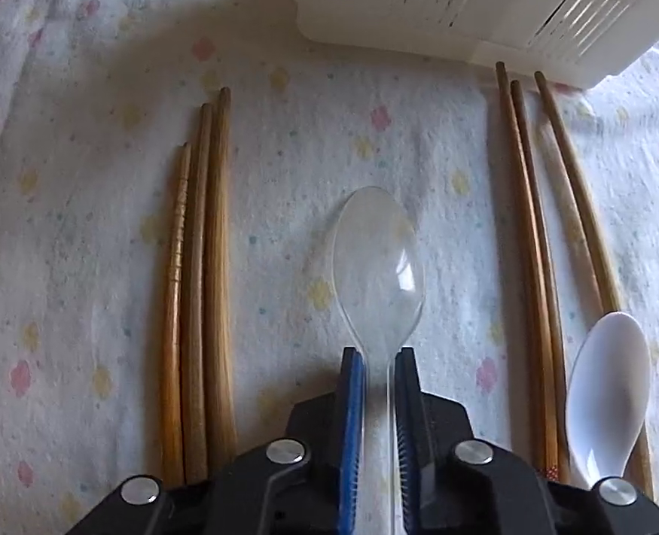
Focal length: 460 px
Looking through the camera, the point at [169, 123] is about 14.0 centimetres away.
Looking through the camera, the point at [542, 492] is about 6.6 centimetres away.
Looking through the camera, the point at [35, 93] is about 13.5 centimetres away.
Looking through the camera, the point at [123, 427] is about 11.8 centimetres away.
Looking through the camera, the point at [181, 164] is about 13.6 centimetres away.
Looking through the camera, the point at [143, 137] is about 13.7 centimetres away.
